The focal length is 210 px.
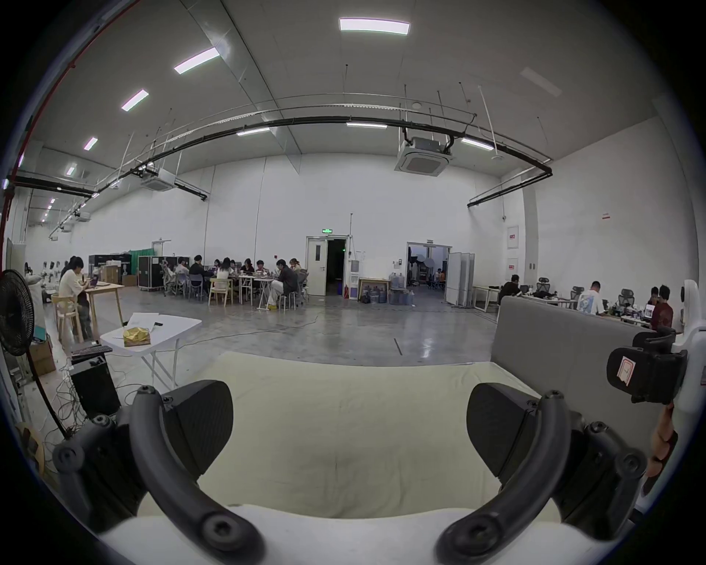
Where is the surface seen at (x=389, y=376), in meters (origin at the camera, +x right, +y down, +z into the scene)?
(0.219, 0.558, 1.165)

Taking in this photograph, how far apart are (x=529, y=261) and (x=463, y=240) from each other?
8.904ft

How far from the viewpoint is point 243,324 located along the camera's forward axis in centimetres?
347.4

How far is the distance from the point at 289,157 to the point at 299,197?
154.8cm

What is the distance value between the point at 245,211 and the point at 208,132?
10.831 ft

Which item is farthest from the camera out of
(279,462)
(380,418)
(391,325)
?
(391,325)

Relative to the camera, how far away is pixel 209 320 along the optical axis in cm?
337.9

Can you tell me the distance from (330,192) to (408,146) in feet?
13.85

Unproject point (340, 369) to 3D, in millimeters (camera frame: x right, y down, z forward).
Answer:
(-77, 538, 1231)

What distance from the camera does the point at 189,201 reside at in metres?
6.81

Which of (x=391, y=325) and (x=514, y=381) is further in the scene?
(x=391, y=325)

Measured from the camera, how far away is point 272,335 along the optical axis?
3098mm

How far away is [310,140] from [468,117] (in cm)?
494.3

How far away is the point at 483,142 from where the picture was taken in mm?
2879

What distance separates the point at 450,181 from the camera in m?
6.87

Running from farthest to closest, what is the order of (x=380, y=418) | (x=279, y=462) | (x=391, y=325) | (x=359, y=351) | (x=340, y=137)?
(x=340, y=137), (x=391, y=325), (x=359, y=351), (x=380, y=418), (x=279, y=462)

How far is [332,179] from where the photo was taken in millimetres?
6886

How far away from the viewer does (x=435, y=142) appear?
317.9 cm

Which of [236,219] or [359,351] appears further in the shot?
[236,219]

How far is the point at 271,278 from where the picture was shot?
4.79 meters

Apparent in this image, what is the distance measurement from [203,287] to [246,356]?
501.4 centimetres

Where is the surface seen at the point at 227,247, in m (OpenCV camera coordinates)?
(-4.825, -1.377, 7.075)
